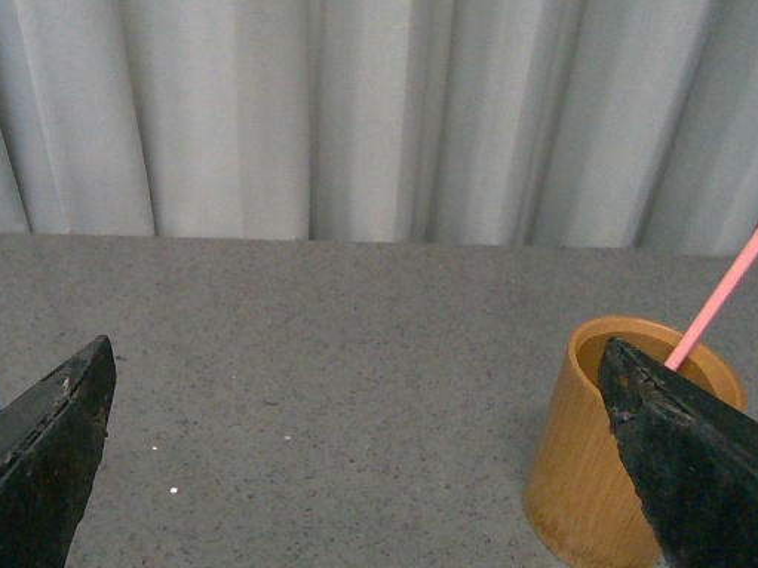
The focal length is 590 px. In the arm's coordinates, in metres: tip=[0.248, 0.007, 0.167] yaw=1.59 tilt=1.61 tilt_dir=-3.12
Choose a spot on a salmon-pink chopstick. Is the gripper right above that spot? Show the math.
Salmon-pink chopstick: pixel (723, 295)
Spot straight below the gripper: below the picture
Error right in the picture ≈ 0.199 m
Error up in the picture ≈ 0.162 m
Picture right, in the arm's axes = (cos(yaw), sin(yaw)) = (cos(1.59), sin(1.59)) = (-0.019, 1.000)
Picture up, in the arm's axes = (-sin(yaw), cos(yaw)) = (-1.000, -0.019)
Move = error right × picture right + error up × picture up = 0.199 × (-0.019, 1.000) + 0.162 × (-1.000, -0.019) = (-0.166, 0.196) m
Target = tip + move = (0.248, 0.007) + (-0.166, 0.196) = (0.082, 0.203) m
Distance to move = √((-0.166)² + 0.196²) = 0.257 m
Lined up (within 0.02 m)? 0.257 ≥ 0.02, so no
